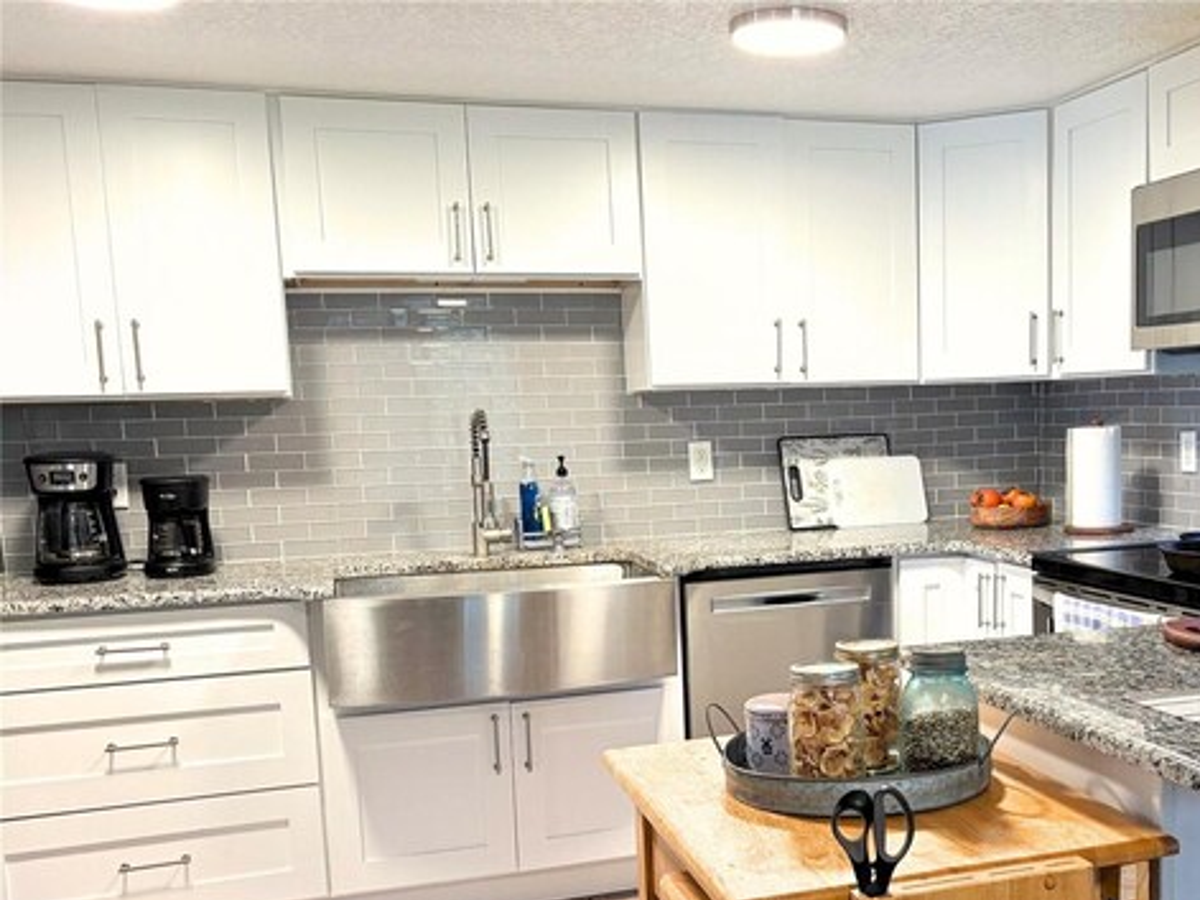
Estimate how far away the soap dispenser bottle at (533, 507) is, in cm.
421.1
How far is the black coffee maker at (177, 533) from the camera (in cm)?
372.7
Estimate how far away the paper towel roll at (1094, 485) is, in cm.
419.1
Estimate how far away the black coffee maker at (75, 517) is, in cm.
359.6
